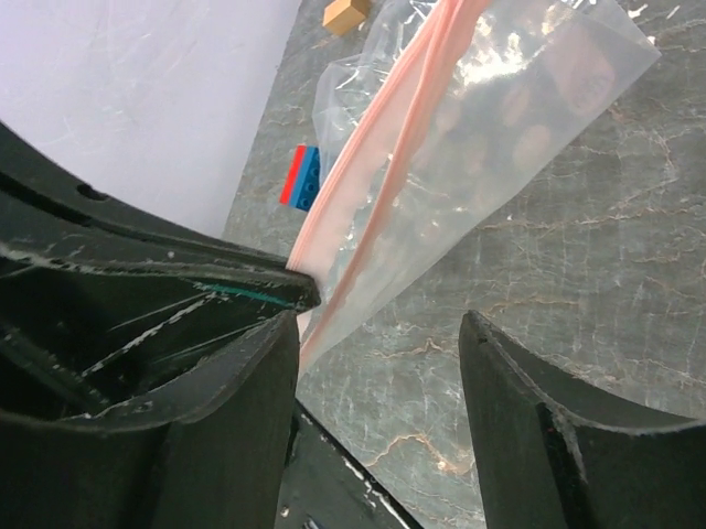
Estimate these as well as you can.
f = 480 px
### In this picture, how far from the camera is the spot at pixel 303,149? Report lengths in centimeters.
Roughly 49.1 cm.

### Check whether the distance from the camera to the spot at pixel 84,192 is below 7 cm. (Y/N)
N.

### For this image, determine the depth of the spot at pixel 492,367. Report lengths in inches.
Roughly 3.9 in.

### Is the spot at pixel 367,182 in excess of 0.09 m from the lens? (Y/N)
Y.

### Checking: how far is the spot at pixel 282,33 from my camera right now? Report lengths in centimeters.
Roughly 69.8 cm.

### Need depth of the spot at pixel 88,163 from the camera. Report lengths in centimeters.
Roughly 65.1 cm.

